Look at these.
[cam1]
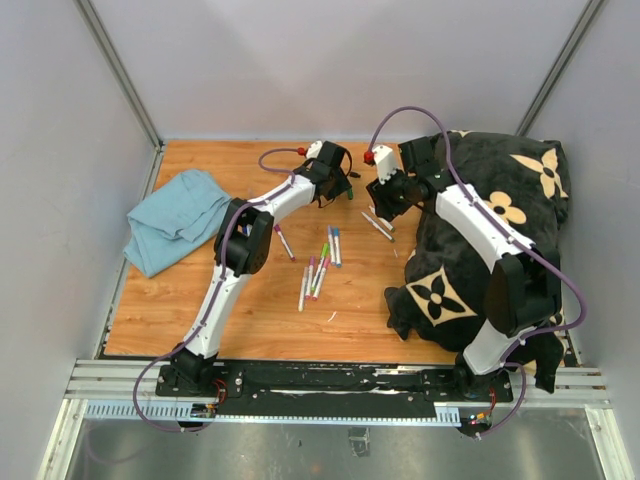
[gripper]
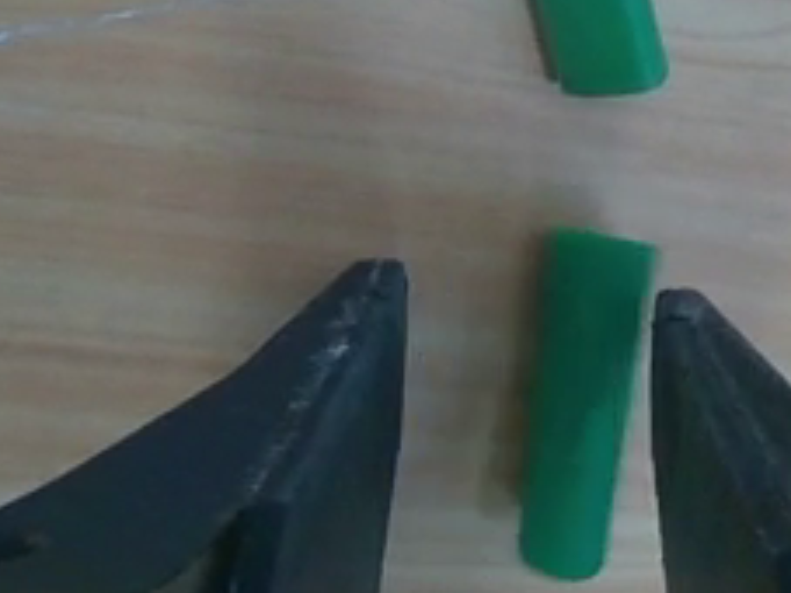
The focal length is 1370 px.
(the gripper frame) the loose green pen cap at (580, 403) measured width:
0.012 m
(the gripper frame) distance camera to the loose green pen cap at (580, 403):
0.160 m
